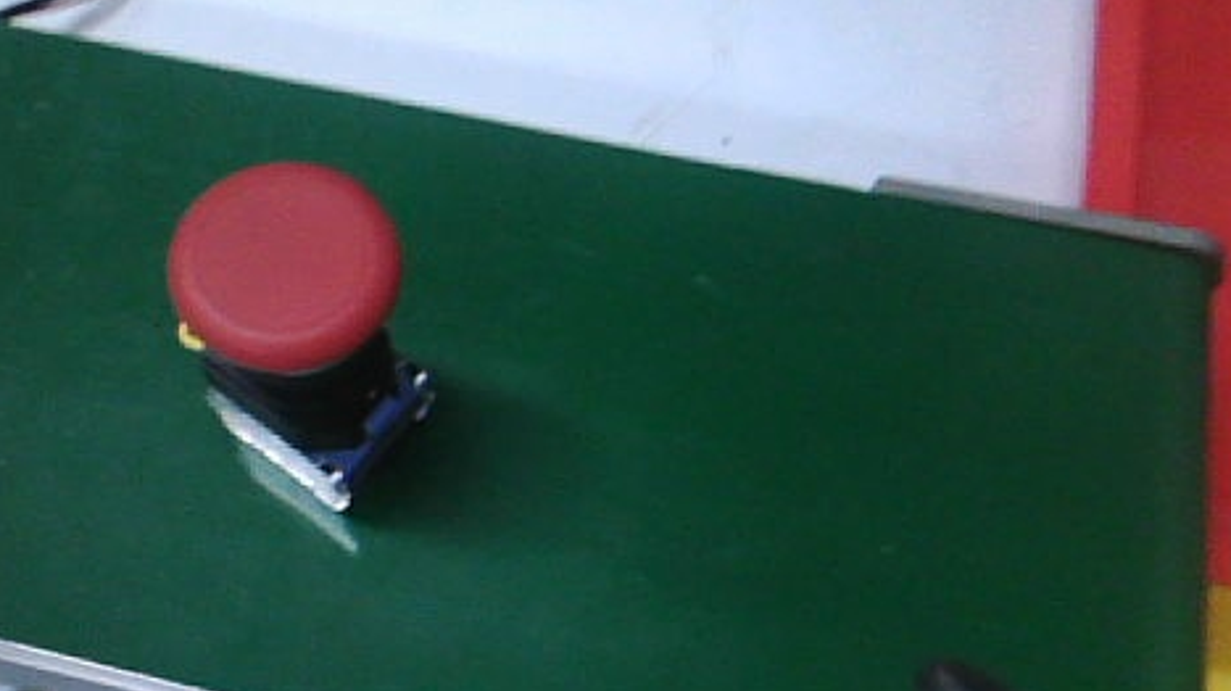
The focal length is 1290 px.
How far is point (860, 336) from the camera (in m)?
0.28
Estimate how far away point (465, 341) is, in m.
0.28
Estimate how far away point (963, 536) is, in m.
0.26
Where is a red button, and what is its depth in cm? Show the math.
Location: (283, 254)
Edge pixels: (170, 267), (399, 267)
Apparent span = 399 - 170 = 229 px
True span: about 3.7 cm
Distance = focal length * true span / apparent span = 1290 * 3.7 / 229 = 20.8 cm
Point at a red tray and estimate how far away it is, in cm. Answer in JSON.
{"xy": [1208, 56], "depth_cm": 38.4}
